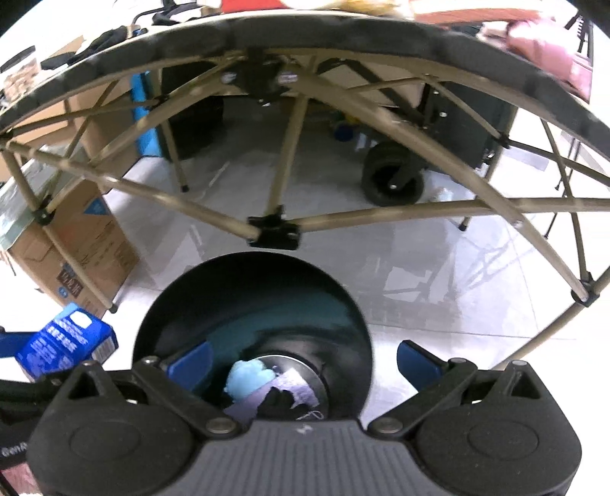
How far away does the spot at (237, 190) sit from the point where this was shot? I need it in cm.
It's about 78.3 cm away.
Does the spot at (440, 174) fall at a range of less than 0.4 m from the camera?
No.
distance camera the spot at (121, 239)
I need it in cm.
It's 55.1 cm away.
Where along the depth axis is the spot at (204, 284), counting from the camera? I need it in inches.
11.6 in from the camera.
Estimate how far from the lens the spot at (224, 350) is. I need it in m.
Looks like 0.420 m.
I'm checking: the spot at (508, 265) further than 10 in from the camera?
Yes.
